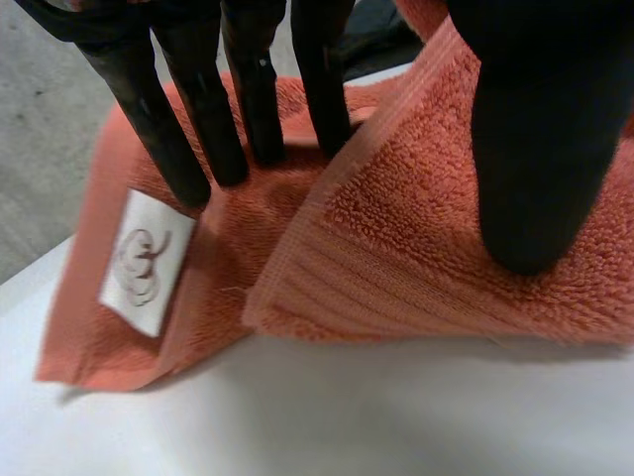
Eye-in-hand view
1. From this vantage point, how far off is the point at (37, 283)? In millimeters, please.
about 389 millimeters
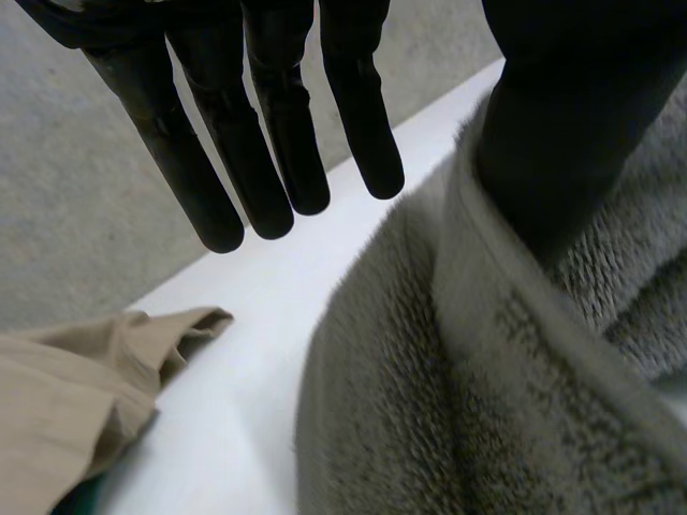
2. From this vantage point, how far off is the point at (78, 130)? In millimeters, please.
about 575 millimeters
